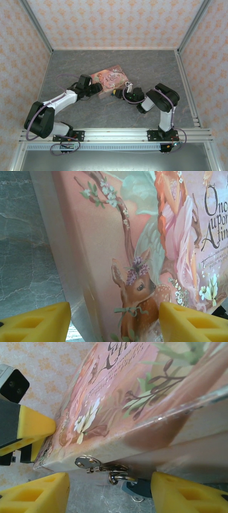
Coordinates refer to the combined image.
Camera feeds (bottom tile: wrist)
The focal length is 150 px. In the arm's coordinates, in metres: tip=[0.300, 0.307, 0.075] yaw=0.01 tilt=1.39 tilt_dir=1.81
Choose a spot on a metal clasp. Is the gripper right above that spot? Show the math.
Metal clasp: at (86, 462)
Going straight down, the gripper lands at: (110, 478)
Gap right in the image ≈ 0.002 m
Gap up in the image ≈ 0.003 m
Image right, in the arm's axes = (cos(yaw), sin(yaw)) = (cos(0.01), sin(0.01)) = (1.000, 0.010)
Image up, in the arm's axes = (-sin(yaw), cos(yaw)) = (-0.010, 1.000)
Move = gap right * image right + gap up * image up = 0.002 * (1.000, 0.010) + 0.003 * (-0.010, 1.000) = (0.002, 0.003) m
Target = tip + move = (0.300, 0.307) + (0.002, 0.003) = (0.302, 0.310) m
Distance to move = sqrt(0.002^2 + 0.003^2) = 0.004 m
Lined up (within 0.02 m)? 0.004 < 0.02, so yes
